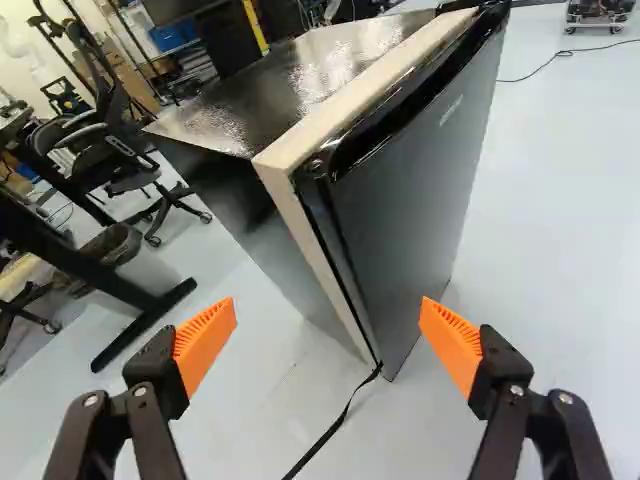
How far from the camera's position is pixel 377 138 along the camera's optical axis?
21.4 cm

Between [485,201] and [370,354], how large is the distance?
0.94 meters

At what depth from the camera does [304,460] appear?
695 mm

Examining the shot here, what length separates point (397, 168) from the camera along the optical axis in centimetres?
25.1

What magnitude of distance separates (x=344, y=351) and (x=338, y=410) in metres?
0.18

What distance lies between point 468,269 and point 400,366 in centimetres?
46.9

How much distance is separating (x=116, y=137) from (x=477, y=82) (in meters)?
1.46

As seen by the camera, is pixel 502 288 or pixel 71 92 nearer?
pixel 502 288

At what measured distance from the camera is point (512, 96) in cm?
160.8

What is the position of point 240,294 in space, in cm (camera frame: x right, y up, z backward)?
(-42.9, -21.4, -113.8)

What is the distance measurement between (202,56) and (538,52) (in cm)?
424.0

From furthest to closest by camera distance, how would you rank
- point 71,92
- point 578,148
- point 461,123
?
point 71,92 > point 578,148 > point 461,123

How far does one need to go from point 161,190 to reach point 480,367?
1.94m

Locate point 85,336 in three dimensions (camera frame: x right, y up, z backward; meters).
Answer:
(-1.302, -0.461, -1.232)

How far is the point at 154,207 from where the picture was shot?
1.72 meters

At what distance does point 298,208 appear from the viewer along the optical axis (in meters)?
0.23

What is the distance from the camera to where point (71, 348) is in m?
1.21

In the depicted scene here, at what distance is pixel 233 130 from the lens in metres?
0.28

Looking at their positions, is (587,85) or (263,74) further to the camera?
(587,85)

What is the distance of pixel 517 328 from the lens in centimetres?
77.0

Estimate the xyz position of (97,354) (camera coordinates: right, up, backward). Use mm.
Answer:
(-1139, -512, -1135)

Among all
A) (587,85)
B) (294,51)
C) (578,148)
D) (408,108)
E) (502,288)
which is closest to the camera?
(408,108)

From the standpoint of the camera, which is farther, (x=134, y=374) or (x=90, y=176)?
(x=90, y=176)
